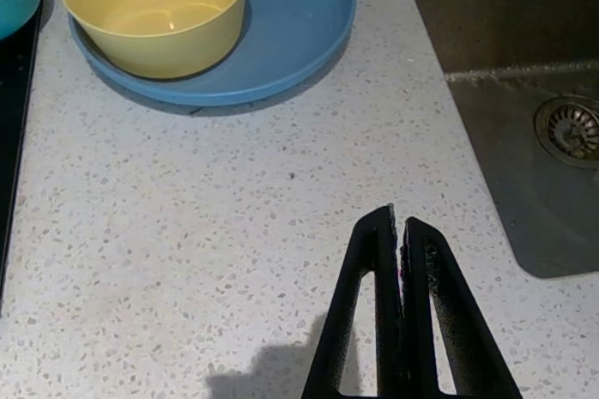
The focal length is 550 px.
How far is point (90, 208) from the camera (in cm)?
32.0
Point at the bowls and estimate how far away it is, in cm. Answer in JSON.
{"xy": [157, 5], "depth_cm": 39.5}
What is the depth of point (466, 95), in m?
0.672
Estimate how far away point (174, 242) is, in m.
0.313
